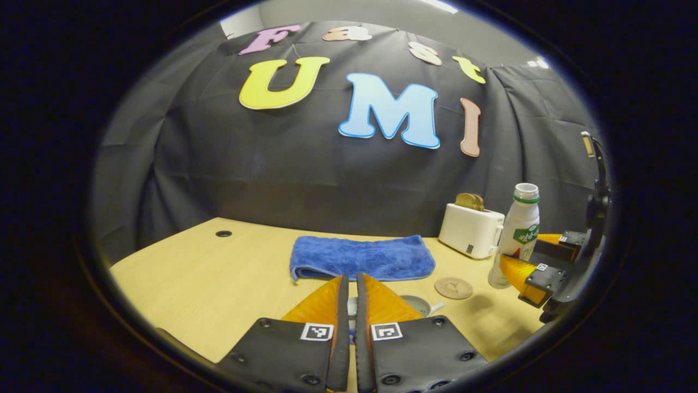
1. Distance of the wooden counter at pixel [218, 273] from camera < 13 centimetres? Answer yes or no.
no
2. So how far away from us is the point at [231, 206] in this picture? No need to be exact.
57 centimetres
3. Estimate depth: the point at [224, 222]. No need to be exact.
54 centimetres
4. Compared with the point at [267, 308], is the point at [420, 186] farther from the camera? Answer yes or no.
yes
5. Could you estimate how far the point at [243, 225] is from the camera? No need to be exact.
56 centimetres
